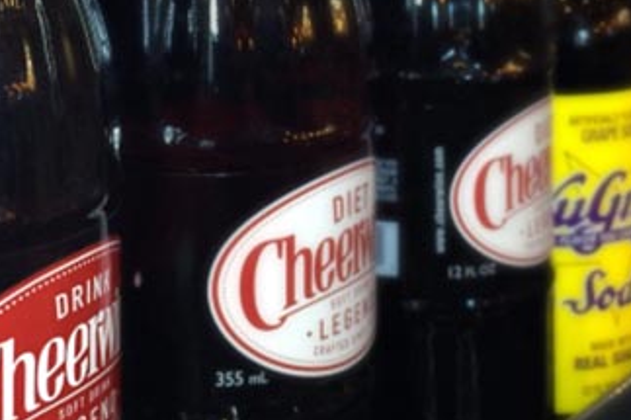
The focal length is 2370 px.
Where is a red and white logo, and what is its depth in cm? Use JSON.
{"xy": [303, 278], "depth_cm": 59.7}
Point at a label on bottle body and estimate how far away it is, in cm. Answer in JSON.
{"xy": [602, 243], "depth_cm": 72.6}
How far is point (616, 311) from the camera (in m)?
0.73
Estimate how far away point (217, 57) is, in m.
0.61
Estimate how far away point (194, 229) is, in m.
0.59
